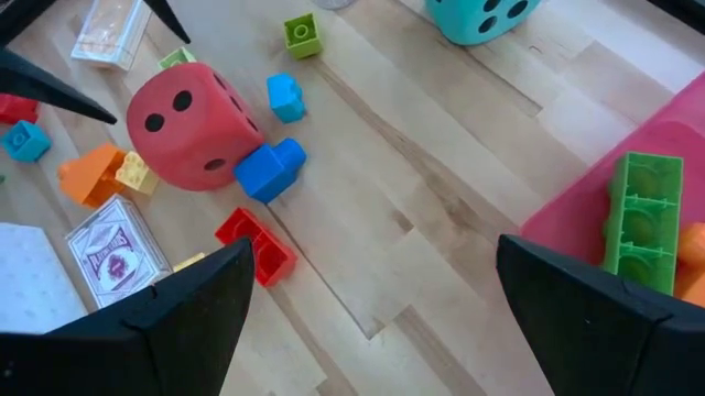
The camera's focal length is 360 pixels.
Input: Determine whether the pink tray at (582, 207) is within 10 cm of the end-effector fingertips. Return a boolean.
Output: False
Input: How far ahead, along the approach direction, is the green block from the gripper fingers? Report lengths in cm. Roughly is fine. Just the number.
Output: 12
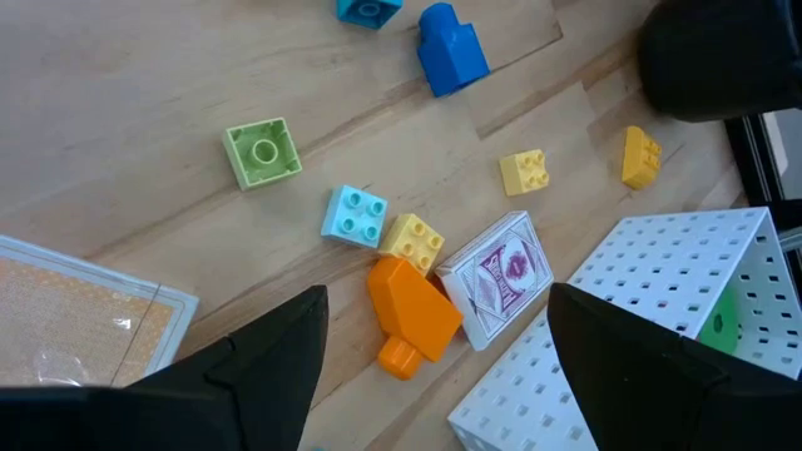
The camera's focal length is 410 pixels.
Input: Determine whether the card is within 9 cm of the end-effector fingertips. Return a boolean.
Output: False
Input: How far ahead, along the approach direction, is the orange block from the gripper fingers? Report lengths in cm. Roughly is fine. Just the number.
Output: 12
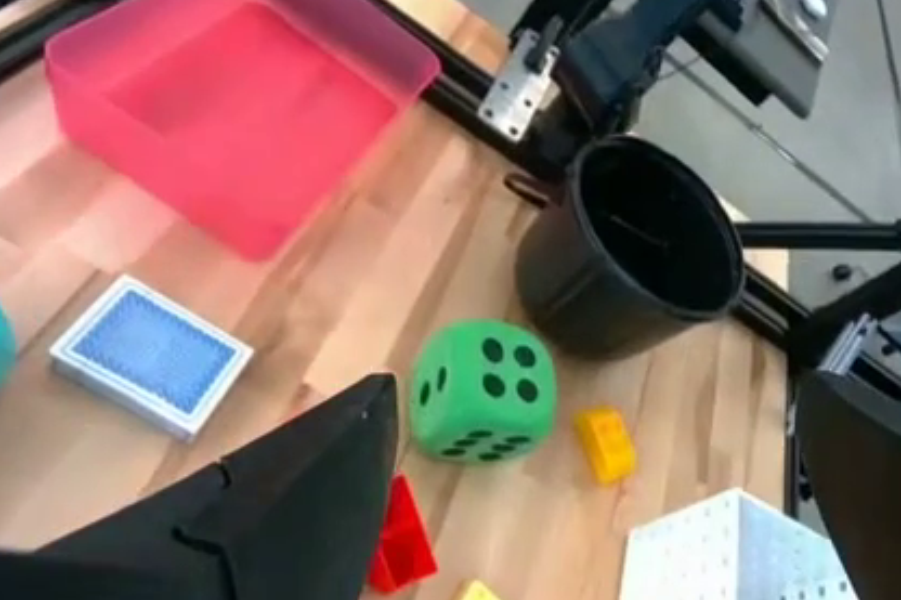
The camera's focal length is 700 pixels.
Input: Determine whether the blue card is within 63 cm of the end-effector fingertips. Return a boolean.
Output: True
